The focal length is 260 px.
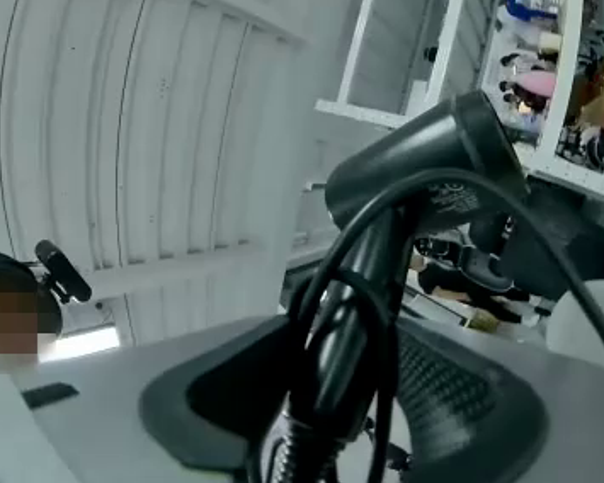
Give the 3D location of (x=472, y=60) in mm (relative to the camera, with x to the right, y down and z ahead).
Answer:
(799, -846, 864)

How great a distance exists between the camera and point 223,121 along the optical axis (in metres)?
1.747

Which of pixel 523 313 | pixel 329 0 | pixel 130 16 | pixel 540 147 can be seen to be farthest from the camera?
pixel 523 313

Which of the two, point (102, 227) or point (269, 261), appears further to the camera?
point (269, 261)

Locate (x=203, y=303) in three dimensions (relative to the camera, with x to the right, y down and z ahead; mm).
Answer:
(-936, 600, 2452)

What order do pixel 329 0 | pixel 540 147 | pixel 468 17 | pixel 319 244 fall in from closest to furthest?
pixel 540 147
pixel 468 17
pixel 329 0
pixel 319 244

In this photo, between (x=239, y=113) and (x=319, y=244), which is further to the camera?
(x=319, y=244)

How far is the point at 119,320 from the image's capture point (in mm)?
1932

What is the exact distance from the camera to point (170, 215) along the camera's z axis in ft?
6.078

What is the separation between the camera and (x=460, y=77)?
2.761 feet

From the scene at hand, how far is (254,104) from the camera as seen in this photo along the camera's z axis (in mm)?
1817

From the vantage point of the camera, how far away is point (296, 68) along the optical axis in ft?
5.765

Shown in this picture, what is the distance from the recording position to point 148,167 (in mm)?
1580

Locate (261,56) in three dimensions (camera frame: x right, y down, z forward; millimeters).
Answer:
(-351, -1360, 1634)

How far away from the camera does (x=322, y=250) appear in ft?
21.790

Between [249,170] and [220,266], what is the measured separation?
2.699 ft

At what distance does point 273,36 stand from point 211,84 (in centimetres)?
62.0

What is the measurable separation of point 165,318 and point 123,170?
53.40 inches

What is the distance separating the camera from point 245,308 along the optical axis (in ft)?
9.100

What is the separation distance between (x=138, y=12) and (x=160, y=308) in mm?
2174

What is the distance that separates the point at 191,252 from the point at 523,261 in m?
2.249

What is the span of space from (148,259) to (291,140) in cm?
145.2

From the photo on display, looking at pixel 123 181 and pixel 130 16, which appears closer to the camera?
pixel 130 16
